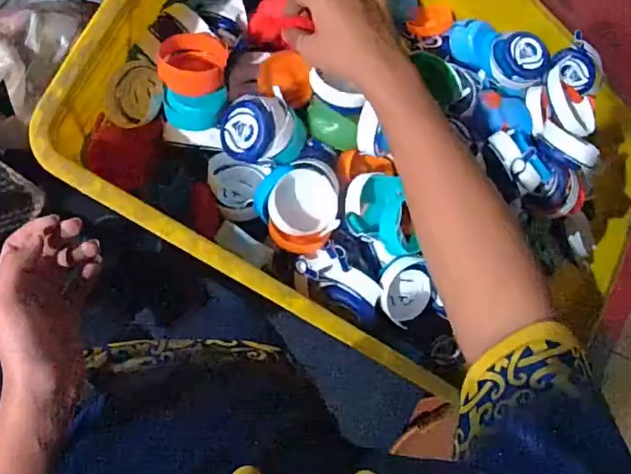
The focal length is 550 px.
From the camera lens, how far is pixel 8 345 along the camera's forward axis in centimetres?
32.4

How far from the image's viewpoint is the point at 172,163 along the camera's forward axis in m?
0.557

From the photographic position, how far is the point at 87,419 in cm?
37.8

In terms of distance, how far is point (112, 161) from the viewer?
1.808ft

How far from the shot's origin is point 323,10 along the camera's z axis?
46.2 cm

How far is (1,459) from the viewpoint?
32.0 centimetres

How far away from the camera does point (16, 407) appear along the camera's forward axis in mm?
324

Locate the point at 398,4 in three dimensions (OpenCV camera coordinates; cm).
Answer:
(10.9, -27.0, 60.3)

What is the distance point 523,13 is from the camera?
567 mm

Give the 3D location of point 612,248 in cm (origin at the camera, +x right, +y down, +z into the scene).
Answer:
(37.0, 1.2, 60.2)

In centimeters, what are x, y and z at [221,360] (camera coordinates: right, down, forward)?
(-9.7, 13.1, 56.5)

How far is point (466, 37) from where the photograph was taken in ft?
1.953
